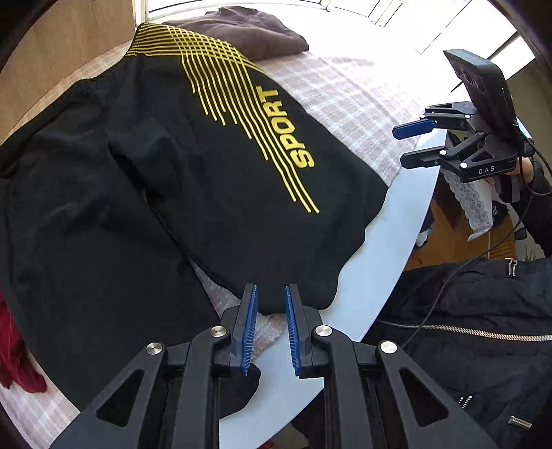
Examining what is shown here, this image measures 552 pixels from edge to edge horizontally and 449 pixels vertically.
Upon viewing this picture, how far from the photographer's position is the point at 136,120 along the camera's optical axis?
17.7cm

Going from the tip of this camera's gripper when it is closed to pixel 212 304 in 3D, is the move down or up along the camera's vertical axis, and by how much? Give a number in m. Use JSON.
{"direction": "down", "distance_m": 0.023}

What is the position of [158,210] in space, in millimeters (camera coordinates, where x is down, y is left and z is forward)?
(-21, 98, 166)

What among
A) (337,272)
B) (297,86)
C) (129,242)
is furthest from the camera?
(297,86)

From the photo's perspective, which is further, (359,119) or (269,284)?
(359,119)

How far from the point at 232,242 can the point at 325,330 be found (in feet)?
0.38

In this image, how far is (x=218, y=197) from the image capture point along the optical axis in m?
0.18

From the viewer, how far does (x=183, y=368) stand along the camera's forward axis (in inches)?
2.47

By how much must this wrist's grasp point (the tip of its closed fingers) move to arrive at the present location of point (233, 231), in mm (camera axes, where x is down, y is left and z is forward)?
(-37, 32, 45)

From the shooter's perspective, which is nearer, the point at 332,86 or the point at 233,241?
the point at 233,241

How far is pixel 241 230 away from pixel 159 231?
0.233ft

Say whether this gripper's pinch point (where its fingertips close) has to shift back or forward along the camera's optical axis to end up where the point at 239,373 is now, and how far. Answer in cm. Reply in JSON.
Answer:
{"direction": "back", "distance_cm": 6.5}

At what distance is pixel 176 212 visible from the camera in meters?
0.17

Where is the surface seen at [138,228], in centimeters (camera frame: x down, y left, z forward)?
(-0.4, 11.1, 15.2)

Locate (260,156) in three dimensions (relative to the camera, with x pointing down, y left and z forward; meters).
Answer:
(-0.078, 0.011, 0.204)

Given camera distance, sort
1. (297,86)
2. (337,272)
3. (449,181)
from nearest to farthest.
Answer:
1. (337,272)
2. (297,86)
3. (449,181)

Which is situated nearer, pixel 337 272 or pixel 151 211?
pixel 151 211

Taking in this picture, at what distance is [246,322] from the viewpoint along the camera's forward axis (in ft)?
0.28

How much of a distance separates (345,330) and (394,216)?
0.539 feet

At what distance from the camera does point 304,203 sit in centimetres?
20.0

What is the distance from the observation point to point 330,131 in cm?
25.9

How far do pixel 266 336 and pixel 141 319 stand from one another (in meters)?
0.11

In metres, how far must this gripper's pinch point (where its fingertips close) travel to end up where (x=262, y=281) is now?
0.04

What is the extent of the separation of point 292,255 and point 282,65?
319mm

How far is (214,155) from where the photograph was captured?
191 millimetres

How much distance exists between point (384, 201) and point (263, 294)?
0.20 m

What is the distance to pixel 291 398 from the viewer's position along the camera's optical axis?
161mm
